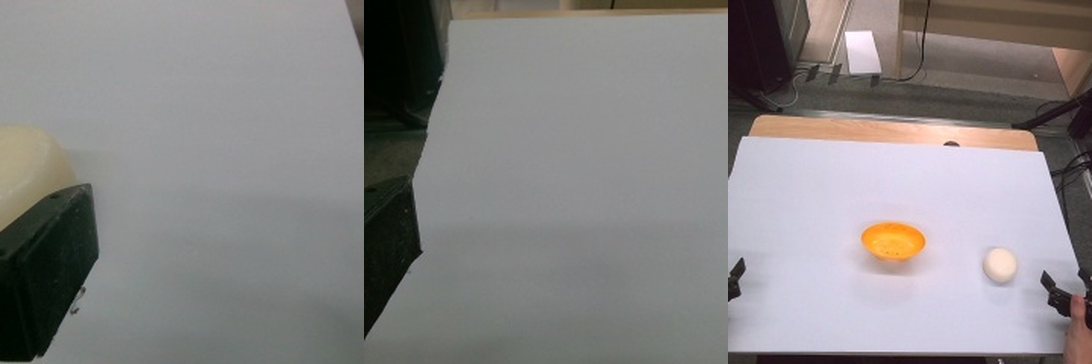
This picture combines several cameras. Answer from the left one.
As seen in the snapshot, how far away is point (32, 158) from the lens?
143mm

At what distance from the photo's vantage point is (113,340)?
0.386 ft

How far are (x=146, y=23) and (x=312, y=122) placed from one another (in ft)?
0.709

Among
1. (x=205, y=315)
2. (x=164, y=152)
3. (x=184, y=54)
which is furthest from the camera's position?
(x=184, y=54)

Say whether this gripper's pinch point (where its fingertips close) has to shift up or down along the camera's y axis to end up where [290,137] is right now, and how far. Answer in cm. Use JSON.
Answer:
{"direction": "up", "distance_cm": 3.1}

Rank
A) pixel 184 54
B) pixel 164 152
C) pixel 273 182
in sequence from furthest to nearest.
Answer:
pixel 184 54 → pixel 164 152 → pixel 273 182

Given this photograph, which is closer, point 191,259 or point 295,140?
point 191,259

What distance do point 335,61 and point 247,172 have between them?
0.405 ft

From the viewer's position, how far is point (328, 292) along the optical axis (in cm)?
11.6

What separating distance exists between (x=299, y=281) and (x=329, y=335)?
0.069 ft

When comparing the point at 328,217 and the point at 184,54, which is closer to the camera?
the point at 328,217

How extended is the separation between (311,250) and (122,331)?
3.05 inches

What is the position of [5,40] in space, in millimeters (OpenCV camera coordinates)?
(-178, -144, 351)

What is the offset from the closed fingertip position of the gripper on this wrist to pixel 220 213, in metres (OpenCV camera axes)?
(-0.002, 0.008, 0.037)

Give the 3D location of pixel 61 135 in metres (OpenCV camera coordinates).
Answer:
(-0.074, -0.029, 0.211)

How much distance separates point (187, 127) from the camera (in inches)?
7.65

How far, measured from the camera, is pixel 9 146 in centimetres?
15.0

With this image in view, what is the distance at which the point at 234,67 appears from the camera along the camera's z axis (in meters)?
0.238

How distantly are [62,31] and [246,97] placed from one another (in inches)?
9.18

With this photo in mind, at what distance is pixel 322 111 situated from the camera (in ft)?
0.606

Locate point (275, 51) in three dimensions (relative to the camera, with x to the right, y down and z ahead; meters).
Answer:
(0.071, -0.100, 0.245)

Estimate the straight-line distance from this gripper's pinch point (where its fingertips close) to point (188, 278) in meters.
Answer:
0.039

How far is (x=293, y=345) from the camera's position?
105mm

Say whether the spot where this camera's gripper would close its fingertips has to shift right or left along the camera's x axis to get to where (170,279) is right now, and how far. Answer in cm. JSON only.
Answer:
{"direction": "left", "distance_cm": 2.4}

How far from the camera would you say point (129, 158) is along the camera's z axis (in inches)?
7.28

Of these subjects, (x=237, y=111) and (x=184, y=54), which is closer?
(x=237, y=111)

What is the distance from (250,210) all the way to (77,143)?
0.375 feet
